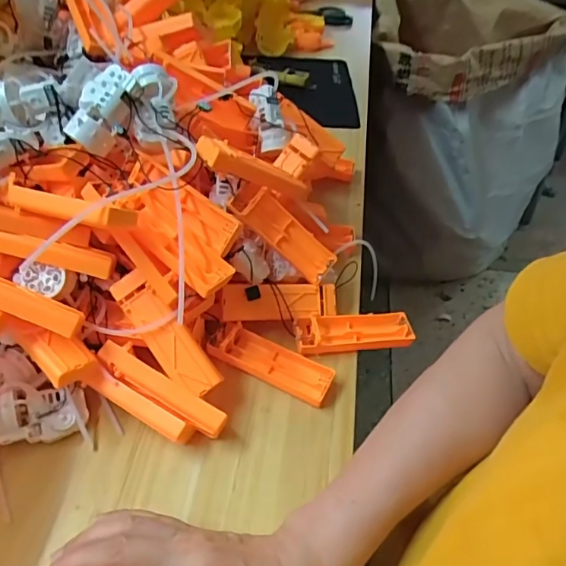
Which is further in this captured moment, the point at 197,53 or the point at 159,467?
the point at 197,53

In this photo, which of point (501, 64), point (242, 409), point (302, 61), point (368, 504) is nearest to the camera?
point (368, 504)

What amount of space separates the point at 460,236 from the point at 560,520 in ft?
3.969

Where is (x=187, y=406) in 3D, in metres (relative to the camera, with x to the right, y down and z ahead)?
(-0.071, 0.092, 0.377)

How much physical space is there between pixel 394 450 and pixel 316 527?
0.226 feet

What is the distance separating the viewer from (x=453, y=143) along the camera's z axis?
3.922 feet

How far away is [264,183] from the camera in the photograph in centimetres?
44.1

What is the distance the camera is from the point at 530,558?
204mm

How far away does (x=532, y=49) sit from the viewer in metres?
1.139

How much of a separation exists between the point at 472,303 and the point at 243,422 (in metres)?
1.257

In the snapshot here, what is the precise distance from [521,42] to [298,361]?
3.430 feet

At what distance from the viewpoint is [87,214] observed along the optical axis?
1.122 ft

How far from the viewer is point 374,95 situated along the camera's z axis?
3.534 ft

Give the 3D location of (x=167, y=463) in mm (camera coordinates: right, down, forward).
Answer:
(-88, 137, 381)

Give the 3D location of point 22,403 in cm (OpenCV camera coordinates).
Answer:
(-19.4, 9.0, 37.5)

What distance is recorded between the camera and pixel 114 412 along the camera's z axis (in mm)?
401

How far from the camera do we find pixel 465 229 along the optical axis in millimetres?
1325

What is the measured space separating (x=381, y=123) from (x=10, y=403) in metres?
0.994

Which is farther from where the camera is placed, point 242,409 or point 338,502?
point 242,409

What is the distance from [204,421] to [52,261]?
164 mm

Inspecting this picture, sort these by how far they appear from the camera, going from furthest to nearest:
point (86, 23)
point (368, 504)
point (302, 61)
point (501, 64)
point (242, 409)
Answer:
point (501, 64) → point (302, 61) → point (86, 23) → point (242, 409) → point (368, 504)

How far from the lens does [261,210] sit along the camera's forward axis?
447 mm
